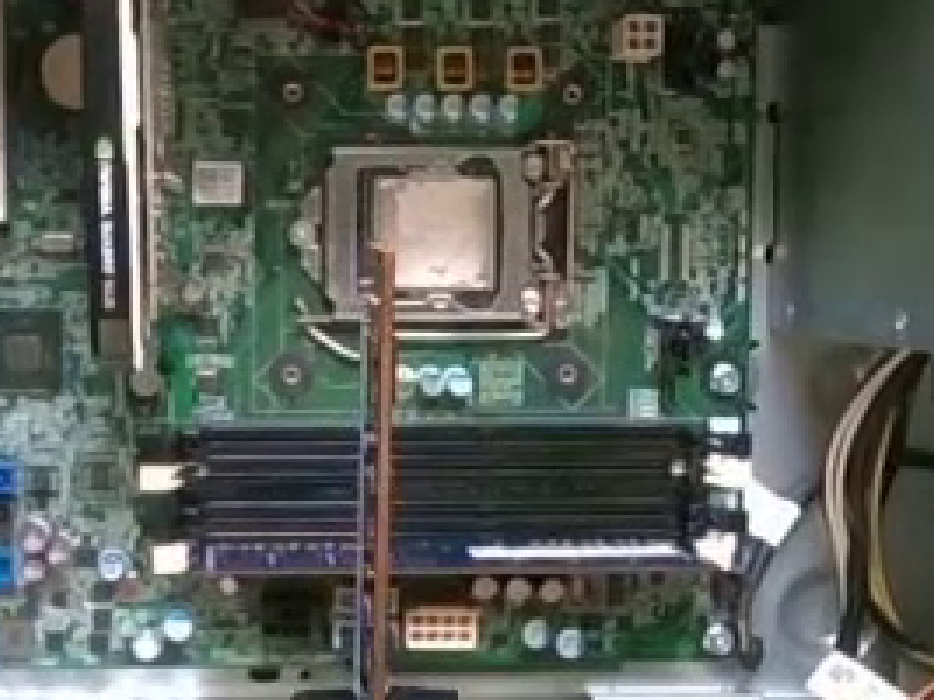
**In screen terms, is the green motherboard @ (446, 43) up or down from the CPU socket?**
Up

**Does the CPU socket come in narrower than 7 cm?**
Yes

